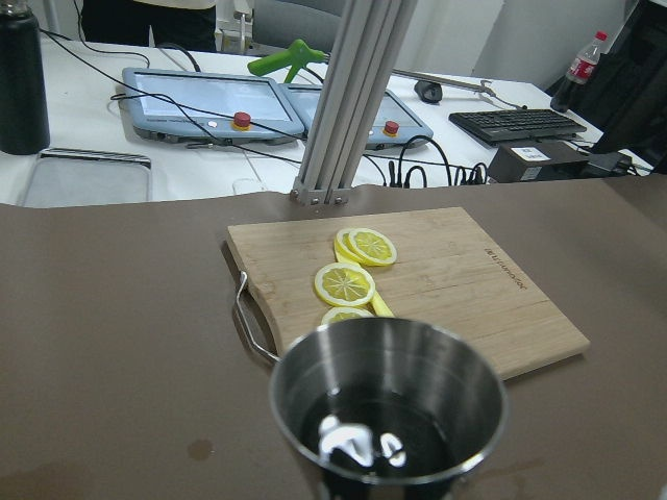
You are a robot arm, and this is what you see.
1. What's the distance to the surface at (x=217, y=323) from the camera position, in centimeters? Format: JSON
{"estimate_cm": 42.1}
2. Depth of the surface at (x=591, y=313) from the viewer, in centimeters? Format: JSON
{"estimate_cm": 58.1}
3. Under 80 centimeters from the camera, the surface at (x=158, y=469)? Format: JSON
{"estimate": true}
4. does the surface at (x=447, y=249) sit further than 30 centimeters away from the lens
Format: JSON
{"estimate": true}
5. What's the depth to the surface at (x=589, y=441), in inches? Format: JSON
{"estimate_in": 17.1}
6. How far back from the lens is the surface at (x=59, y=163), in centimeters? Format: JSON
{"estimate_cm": 64.0}
